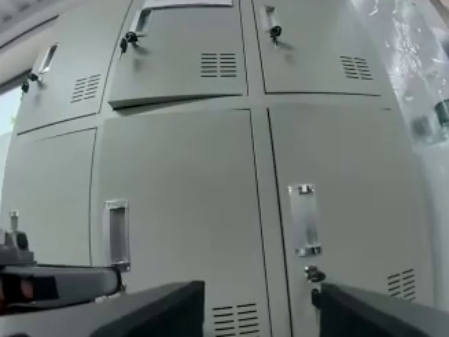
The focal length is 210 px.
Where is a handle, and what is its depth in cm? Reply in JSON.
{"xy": [302, 194], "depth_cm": 32.2}
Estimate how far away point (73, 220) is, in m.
0.29
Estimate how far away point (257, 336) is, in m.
0.27
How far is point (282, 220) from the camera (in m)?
0.31
